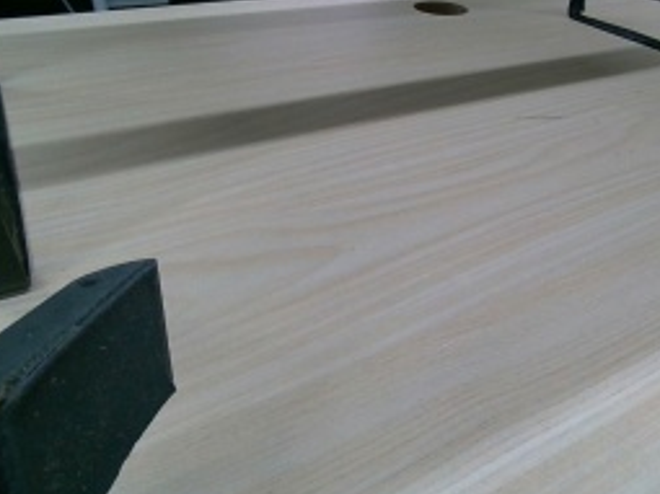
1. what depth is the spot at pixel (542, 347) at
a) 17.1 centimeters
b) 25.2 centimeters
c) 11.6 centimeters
a
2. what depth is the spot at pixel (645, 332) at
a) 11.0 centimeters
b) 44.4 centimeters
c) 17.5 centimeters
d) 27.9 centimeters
c
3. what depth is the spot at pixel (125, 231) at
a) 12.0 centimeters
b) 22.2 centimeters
b
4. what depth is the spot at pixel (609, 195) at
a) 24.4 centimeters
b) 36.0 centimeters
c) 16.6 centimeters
a
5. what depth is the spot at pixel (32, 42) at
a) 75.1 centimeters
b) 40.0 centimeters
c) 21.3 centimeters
b
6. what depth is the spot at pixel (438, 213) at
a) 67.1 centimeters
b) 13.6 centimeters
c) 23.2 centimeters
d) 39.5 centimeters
c
